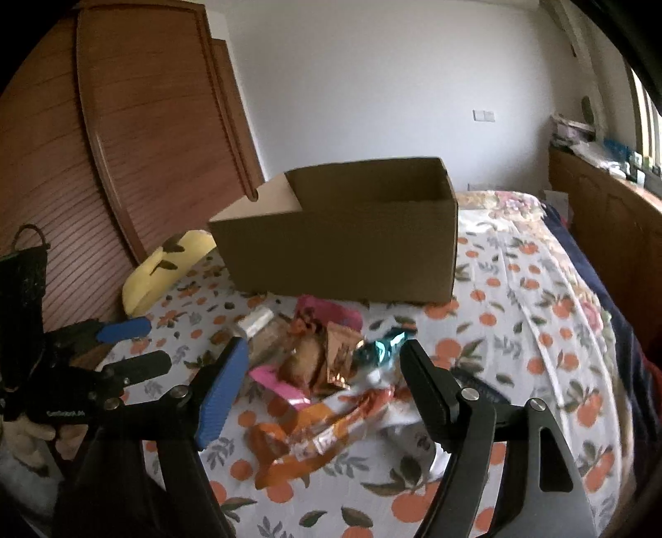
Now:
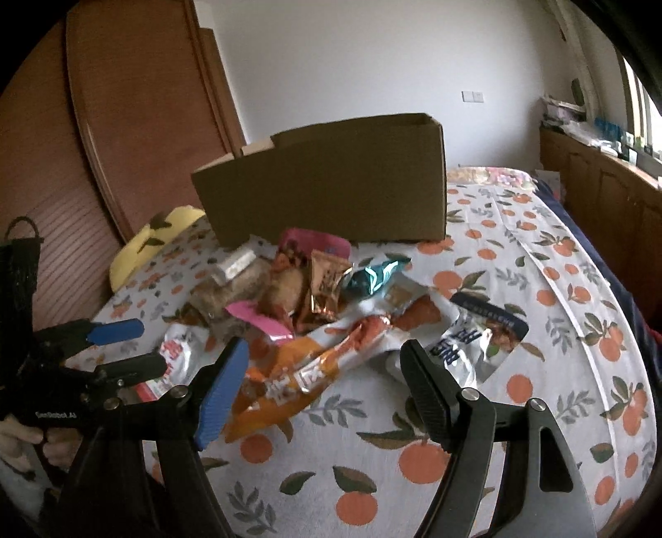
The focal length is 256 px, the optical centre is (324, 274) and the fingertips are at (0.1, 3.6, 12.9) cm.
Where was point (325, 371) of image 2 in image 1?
[338, 436]
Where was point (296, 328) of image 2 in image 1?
[313, 392]
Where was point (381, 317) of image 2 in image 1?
[386, 390]
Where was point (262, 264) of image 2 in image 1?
[280, 323]
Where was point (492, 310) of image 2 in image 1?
[483, 385]
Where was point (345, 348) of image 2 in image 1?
[355, 418]
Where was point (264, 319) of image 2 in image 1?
[284, 385]
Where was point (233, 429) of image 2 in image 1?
[262, 477]
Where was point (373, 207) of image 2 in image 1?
[385, 273]
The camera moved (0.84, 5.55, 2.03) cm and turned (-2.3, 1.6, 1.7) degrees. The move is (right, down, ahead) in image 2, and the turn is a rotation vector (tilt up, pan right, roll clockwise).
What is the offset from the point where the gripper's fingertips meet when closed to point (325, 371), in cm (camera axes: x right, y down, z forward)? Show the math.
Same point in image 1: (338, 436)
Lens distortion: too large to triangulate
Estimated depth: about 14.7 cm
Right of the camera: about 0.1 cm
Down from the camera: about 5.9 cm
Offset = (right, down, depth) - fingertips = (0.1, 5.9, 14.7) - (0.1, 3.6, 12.9) = (0.0, 2.3, 1.8) cm
Between the fingers? no
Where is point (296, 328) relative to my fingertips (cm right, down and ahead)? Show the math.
Same point in image 1: (313, 392)
Lens distortion: too large to triangulate
Estimated depth: about 18.7 cm
Right of the camera: about -2.0 cm
Down from the camera: about 4.1 cm
Offset = (right, down, depth) - fingertips = (-2.0, 4.1, 18.7) - (0.1, 3.6, 12.9) = (-2.1, 0.5, 5.8) cm
Between the fingers? no
